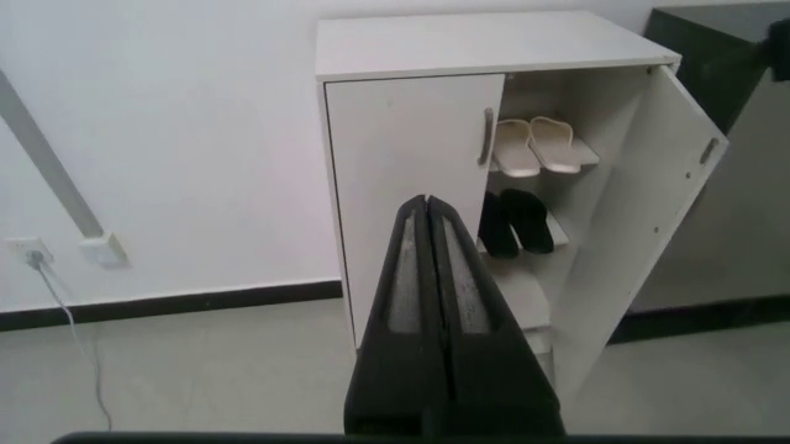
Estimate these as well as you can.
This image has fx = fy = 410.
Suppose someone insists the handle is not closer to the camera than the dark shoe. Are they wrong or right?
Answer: wrong
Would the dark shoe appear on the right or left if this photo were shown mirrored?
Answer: left
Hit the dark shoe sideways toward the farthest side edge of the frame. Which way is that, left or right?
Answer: left
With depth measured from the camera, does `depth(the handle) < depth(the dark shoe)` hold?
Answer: yes
